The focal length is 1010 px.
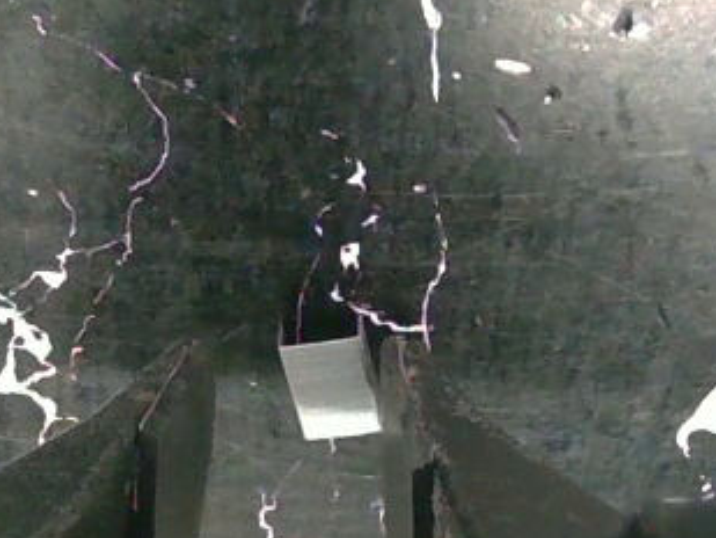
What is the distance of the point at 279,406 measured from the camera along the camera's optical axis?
0.539ft

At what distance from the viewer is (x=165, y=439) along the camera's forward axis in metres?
0.118

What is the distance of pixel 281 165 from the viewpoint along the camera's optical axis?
138mm

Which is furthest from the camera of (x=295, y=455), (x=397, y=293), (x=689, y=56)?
(x=295, y=455)

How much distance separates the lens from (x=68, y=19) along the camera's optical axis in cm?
12.6

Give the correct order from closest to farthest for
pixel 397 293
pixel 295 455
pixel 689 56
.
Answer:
pixel 689 56 → pixel 397 293 → pixel 295 455

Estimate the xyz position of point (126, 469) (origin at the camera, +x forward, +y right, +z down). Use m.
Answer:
(0.098, -0.023, 0.019)

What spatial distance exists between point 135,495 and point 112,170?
0.054m

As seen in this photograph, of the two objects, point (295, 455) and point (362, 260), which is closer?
point (362, 260)

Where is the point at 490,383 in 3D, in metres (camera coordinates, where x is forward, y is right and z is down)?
(0.161, 0.021, 0.018)

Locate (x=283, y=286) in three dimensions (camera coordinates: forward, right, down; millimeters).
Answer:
(150, -11, 3)

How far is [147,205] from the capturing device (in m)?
0.142

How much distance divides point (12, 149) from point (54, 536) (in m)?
0.075

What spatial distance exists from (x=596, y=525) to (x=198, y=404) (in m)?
0.082

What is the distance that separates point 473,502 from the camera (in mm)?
85

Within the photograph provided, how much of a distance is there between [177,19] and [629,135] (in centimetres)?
6.2

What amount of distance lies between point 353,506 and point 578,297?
0.187ft

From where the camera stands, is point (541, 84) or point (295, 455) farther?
point (295, 455)

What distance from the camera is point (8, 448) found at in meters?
0.171

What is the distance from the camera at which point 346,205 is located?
14.2cm

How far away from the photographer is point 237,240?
145 mm

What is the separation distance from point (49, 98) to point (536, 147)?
6.6 cm
